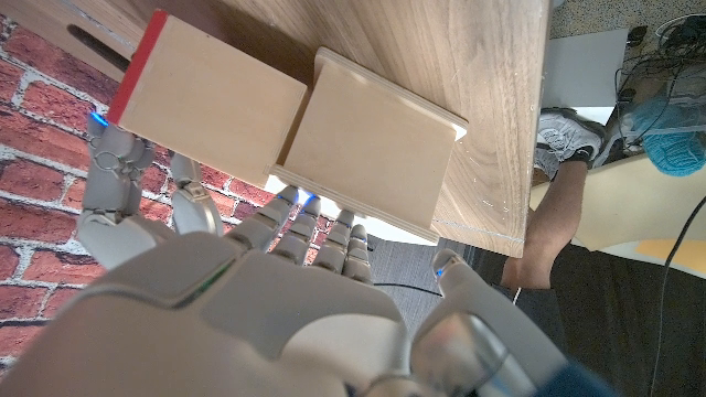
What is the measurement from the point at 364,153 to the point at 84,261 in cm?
67.3

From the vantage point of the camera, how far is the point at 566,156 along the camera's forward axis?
109.3 cm

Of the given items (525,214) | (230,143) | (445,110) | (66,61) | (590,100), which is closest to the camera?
(230,143)

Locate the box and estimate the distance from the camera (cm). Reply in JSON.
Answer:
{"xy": [370, 143], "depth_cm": 21.0}

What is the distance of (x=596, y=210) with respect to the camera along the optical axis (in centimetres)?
129.7

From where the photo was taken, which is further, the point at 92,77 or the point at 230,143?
the point at 92,77

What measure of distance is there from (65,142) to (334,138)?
61.1cm

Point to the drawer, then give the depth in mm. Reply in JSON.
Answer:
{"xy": [210, 99], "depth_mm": 197}

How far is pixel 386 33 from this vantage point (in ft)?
0.579

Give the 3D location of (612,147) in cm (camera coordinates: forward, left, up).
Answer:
(108.7, -112.6, 24.3)

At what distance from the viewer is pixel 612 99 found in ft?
3.028

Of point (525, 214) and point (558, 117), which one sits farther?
point (558, 117)

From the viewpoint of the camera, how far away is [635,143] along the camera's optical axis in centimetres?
103.6

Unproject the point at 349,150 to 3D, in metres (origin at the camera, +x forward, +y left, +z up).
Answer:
(0.207, 0.007, 0.044)

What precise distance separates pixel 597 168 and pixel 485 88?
1383 mm

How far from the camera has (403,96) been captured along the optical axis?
0.216 meters

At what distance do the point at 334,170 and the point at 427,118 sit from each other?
0.095 m

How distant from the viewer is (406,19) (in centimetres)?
16.1

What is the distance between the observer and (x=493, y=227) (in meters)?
0.531
